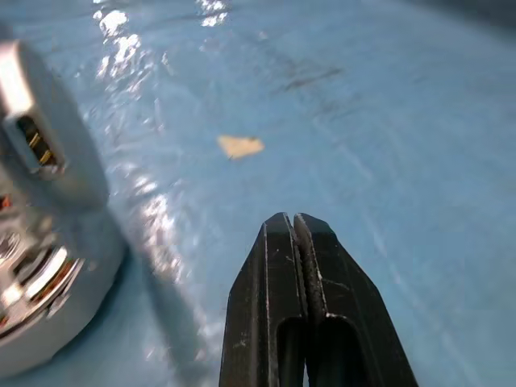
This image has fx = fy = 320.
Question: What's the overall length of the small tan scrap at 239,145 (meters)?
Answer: 0.030 meters or so.

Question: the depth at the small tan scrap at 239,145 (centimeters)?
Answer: 21.9 centimeters.

